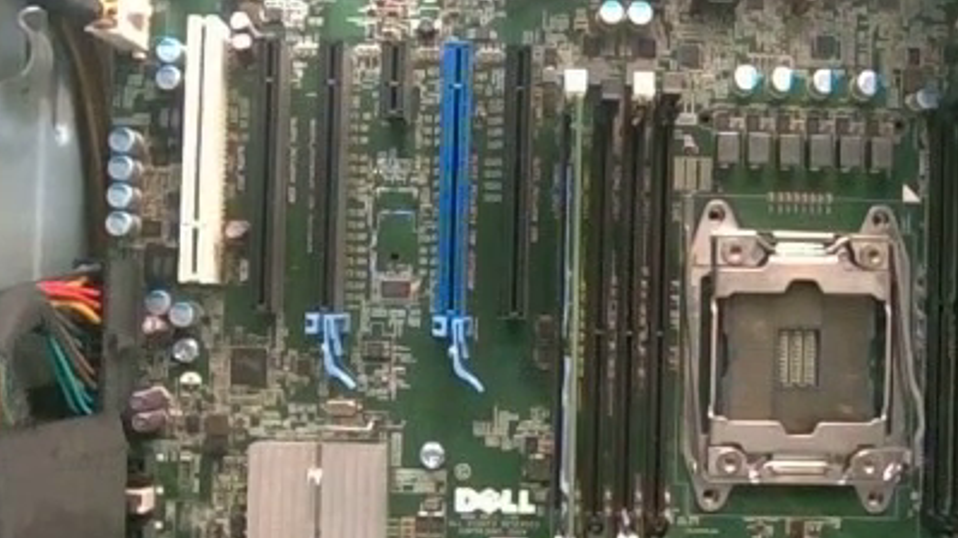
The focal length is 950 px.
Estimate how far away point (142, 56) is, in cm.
31.7
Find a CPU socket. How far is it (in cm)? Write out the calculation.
Pixel: (791, 315)
Edges: (798, 231), (798, 483)
Size in pixels = 483 − 231 = 252 px
Actual size ≈ 8.5 cm
Distance = focal length × actual size / size in pixels = 950 × 8.5 / 252 = 32.0 cm
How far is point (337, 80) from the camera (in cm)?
31.2
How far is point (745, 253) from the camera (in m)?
0.319
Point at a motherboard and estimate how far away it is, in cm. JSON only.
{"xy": [558, 306], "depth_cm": 32.1}
